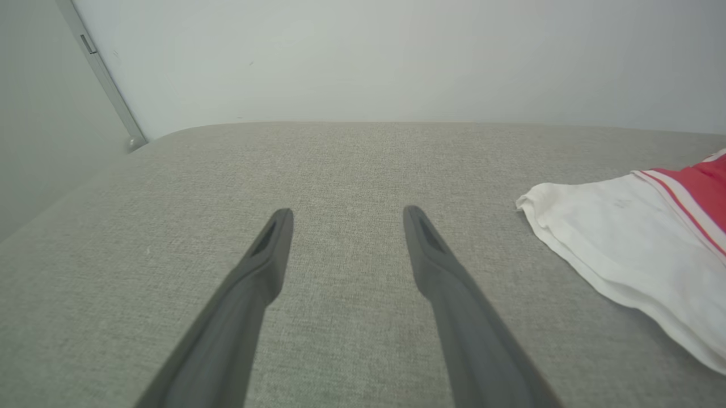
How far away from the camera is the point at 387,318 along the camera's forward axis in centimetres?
14.4

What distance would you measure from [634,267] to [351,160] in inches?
8.80

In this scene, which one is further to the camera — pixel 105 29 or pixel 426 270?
pixel 105 29

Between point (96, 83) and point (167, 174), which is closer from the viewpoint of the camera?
point (167, 174)

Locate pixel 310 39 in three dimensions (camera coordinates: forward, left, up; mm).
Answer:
(487, 88, 279)

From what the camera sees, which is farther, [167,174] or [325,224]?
[167,174]

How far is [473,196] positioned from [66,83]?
754 mm

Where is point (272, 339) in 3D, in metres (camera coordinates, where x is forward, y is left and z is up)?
(0.141, 0.045, -0.073)

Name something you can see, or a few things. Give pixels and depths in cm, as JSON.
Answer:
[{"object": "pale wall", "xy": [363, 56], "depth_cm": 48.9}]

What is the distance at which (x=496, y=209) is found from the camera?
202 millimetres

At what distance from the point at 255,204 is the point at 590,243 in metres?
0.239

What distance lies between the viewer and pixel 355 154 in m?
0.288

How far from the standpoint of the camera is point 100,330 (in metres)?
0.151

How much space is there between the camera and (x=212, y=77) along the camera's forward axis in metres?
0.561

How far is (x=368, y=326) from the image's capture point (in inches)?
5.58

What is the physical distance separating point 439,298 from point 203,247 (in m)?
0.178

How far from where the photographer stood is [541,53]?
44.1cm

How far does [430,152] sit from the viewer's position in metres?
0.282
